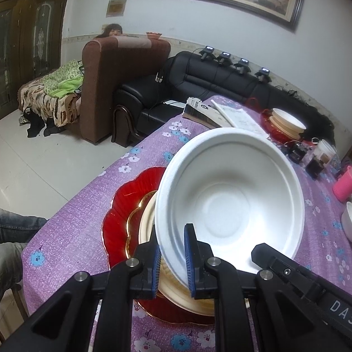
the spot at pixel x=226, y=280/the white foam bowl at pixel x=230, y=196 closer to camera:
The spot at pixel x=226, y=280
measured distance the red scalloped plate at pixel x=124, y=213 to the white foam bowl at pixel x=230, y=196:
10.7 centimeters
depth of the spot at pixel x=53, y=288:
11.2 centimeters
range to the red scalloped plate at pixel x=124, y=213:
17.1 centimeters
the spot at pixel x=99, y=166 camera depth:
119.9 centimeters
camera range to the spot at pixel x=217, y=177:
14.4 centimeters
